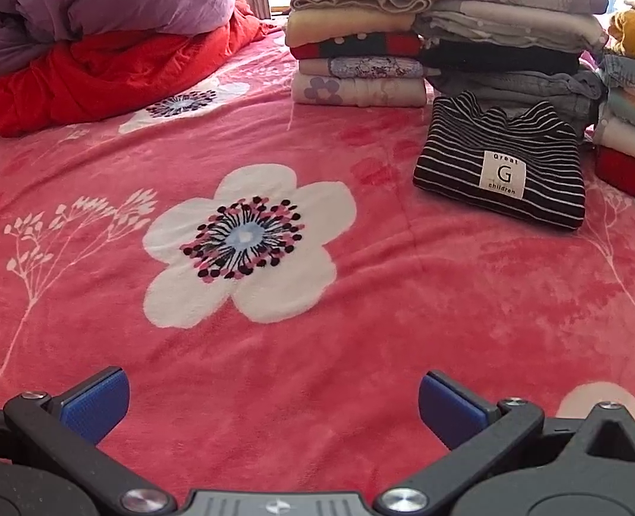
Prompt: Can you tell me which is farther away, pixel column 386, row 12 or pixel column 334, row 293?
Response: Farther: pixel column 386, row 12

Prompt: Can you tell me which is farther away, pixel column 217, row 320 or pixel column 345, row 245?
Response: Farther: pixel column 345, row 245

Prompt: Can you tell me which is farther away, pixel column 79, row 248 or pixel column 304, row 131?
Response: Farther: pixel column 304, row 131

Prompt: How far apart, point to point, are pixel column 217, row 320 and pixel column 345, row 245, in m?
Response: Somewhere around 0.137 m.

